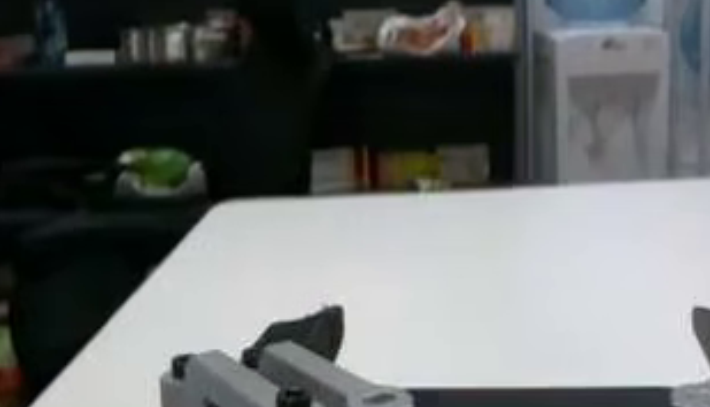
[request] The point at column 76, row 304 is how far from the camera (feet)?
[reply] 4.3 ft.
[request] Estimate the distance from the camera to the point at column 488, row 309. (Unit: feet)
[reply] 1.8 ft.
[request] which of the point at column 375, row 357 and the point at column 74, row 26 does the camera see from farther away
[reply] The point at column 74, row 26.
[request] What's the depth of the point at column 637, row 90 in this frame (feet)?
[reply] 5.9 ft.
